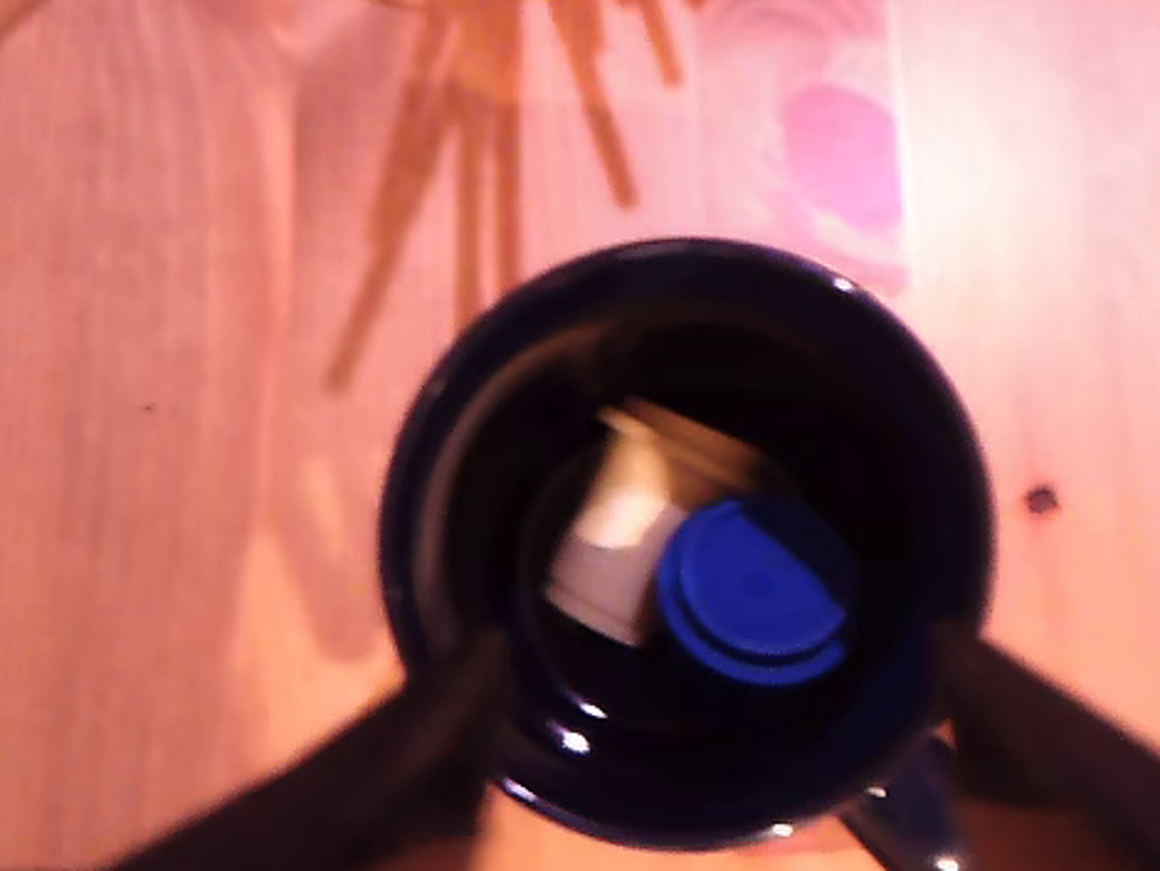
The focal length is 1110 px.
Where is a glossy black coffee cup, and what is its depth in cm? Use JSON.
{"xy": [744, 339], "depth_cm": 18.0}
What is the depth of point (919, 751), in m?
0.142
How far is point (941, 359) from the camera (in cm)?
25.5
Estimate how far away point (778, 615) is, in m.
0.186
